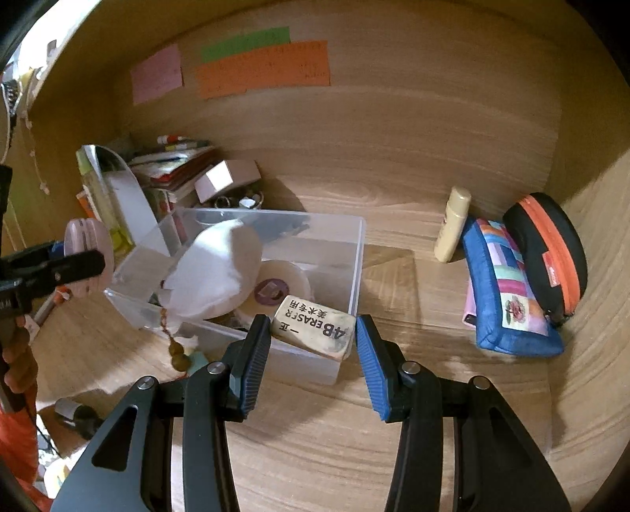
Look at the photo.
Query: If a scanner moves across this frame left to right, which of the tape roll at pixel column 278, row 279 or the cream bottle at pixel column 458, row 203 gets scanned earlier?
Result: The tape roll
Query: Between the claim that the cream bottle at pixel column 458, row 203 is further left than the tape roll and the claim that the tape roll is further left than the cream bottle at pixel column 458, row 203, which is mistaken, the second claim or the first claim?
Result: The first claim
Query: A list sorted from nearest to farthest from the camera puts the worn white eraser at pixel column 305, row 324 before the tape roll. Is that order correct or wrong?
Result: Correct
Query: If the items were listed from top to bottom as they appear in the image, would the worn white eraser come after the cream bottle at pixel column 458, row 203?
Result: Yes
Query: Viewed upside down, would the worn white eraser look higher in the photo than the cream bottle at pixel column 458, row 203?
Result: Yes
